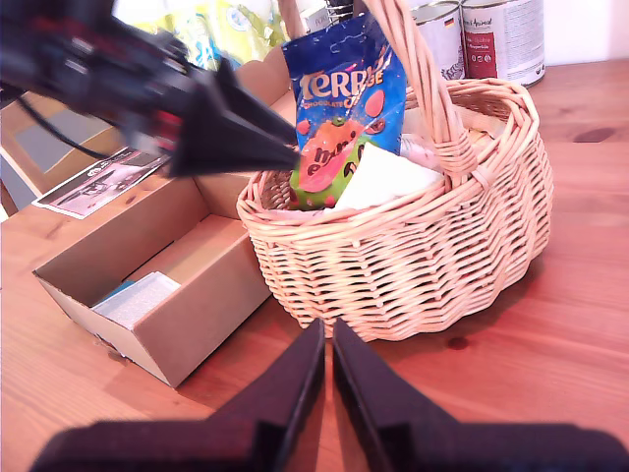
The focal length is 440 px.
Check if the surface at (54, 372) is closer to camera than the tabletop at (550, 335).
No
